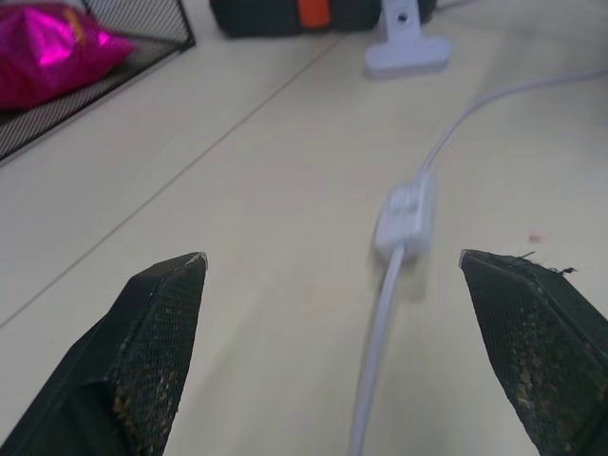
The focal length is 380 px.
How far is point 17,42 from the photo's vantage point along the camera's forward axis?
1.100 ft

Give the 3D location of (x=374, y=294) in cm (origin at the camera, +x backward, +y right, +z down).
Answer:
(-18.3, 3.5, 3.2)

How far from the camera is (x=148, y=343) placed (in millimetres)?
65

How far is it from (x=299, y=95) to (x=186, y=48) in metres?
0.186

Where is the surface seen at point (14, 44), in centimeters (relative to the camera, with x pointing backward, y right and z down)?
(-33.5, -26.2, -16.8)

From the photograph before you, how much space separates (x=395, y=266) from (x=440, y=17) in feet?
1.095

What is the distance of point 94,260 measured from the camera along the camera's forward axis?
0.771 feet

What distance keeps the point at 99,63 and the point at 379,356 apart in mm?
397

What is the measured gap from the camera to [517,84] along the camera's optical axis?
0.921ft

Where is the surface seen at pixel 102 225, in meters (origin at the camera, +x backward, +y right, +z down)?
(-0.255, -0.138, -0.003)

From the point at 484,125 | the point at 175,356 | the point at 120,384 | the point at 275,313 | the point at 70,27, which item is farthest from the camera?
the point at 70,27

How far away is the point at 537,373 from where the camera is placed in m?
0.070

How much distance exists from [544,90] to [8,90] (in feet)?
1.469

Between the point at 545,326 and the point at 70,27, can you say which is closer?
the point at 545,326

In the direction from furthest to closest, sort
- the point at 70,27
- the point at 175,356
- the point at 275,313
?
the point at 70,27
the point at 275,313
the point at 175,356

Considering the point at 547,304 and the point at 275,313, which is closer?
the point at 547,304

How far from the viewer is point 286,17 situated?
1.267ft

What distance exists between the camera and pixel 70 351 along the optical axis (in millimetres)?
61

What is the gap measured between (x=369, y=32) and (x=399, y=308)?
0.322m

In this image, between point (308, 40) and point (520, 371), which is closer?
point (520, 371)

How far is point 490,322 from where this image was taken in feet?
0.287

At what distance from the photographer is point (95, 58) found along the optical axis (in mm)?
372
